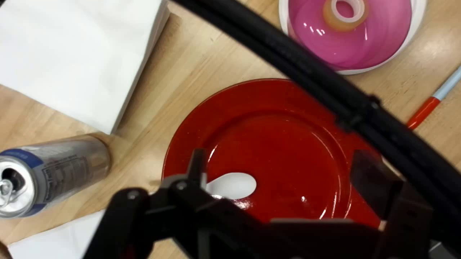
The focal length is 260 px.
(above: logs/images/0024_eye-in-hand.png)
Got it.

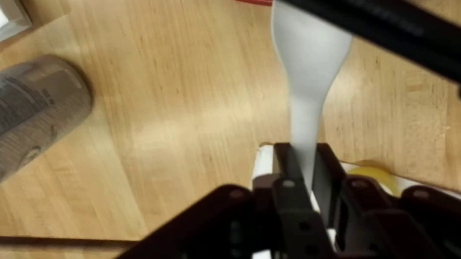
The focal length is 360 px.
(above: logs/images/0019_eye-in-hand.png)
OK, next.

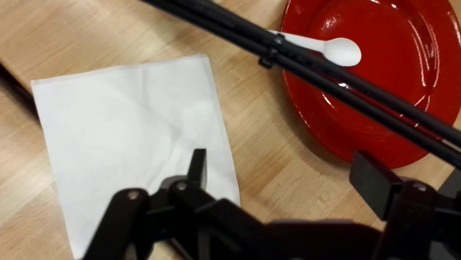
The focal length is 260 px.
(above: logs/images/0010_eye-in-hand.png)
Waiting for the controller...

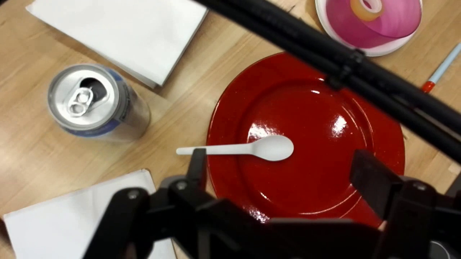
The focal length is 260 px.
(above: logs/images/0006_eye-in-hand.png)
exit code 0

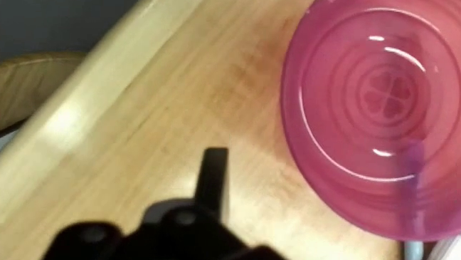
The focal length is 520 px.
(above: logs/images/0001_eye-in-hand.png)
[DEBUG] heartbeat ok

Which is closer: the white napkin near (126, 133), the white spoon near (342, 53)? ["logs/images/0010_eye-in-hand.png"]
white napkin
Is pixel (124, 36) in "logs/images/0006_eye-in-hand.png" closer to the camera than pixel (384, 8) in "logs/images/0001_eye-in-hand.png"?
no
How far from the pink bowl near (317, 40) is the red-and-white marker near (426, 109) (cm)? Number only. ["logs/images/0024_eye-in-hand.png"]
15.5
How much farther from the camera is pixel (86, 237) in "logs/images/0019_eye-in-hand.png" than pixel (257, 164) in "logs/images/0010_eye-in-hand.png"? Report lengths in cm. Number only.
10.7
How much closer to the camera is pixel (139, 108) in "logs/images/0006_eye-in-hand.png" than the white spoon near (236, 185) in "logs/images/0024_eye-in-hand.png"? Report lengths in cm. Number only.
5.0
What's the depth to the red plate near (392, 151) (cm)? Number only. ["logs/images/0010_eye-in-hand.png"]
32.0
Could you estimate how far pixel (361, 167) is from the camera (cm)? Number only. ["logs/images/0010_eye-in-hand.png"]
14.9
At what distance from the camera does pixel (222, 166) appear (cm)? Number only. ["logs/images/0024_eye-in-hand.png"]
32.8
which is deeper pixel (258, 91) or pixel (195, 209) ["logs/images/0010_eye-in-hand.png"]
pixel (258, 91)
